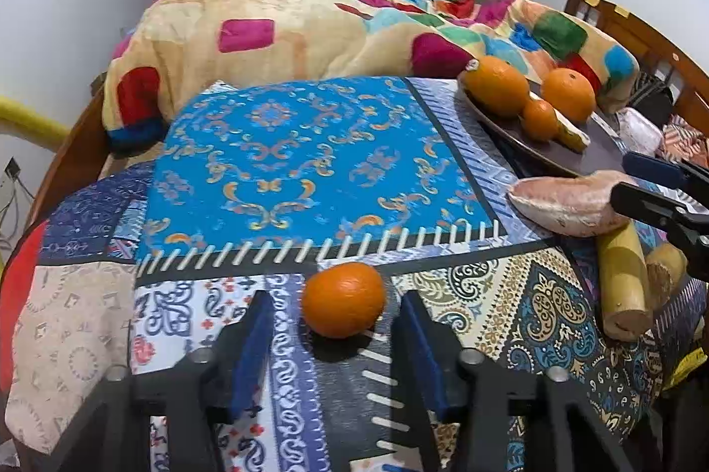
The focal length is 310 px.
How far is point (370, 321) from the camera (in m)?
0.099
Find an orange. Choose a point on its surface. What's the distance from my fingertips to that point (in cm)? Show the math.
Where the fingertips would meet: pixel (337, 299), depth: about 13.1 cm
Orange: pixel (343, 299), depth: about 9.6 cm
Forward = object depth - fingertip depth = 9.6 - 13.1 = -3.5 cm
Right of the fingertips: about 0.2 cm
Down from the fingertips: about -0.9 cm
Straight-line distance = sqrt(forward^2 + right^2 + down^2) = sqrt((-3.5)^2 + 0.2^2 + (-0.9)^2) = 3.6 cm
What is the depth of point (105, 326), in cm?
19.6
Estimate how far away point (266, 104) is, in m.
0.227
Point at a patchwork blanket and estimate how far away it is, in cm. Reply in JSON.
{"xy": [242, 29], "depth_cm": 41.0}
